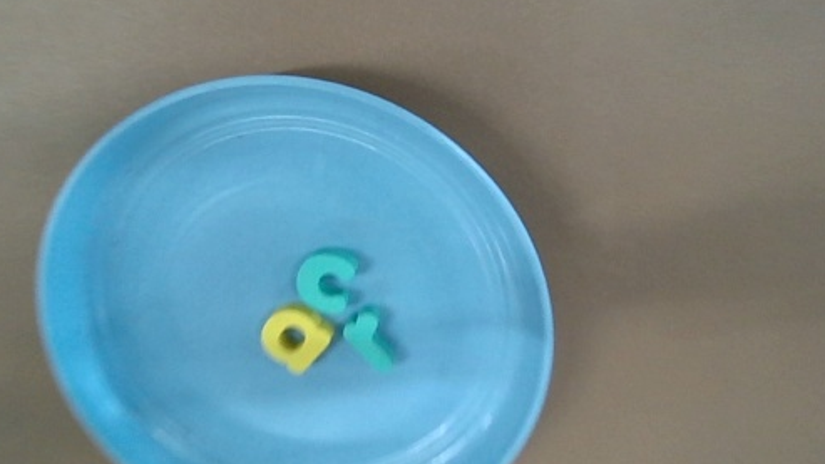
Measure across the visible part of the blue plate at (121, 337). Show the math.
Actual span ≈ 19.4 cm
Edges: (59, 194), (531, 430)
Span in pixels = √((531 − 59)² + (430 − 194)²) = 528 px
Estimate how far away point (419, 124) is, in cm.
21.0
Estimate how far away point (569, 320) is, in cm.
25.5
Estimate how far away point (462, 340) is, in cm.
25.6
